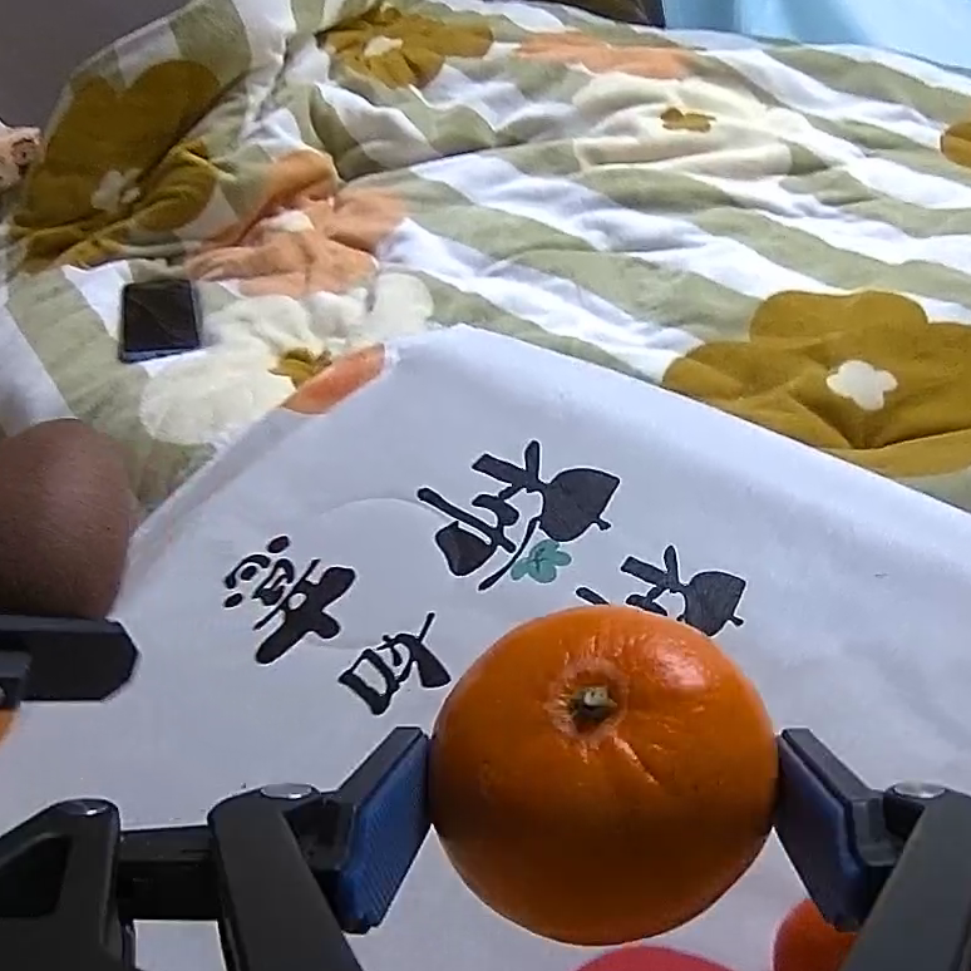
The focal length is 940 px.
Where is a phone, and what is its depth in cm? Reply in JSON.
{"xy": [163, 320], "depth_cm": 80.6}
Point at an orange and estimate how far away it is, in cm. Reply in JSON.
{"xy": [605, 774], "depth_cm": 12.1}
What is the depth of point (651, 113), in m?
1.001
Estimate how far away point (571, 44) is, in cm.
113.9
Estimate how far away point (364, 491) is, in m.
0.355
